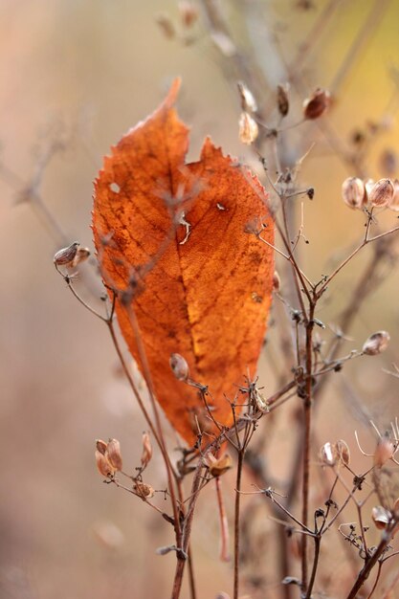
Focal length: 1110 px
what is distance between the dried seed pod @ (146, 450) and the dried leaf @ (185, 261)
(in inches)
Estimated: 1.5 in.
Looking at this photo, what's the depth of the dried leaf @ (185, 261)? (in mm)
Looks like 214 mm.
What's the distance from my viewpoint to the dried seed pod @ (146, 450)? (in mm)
221 mm, roughly.
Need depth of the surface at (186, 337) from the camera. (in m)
That's 0.224 m.
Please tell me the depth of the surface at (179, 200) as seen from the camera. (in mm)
The camera is 198 mm from the surface at (179, 200).
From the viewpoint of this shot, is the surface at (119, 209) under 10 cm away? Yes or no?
no
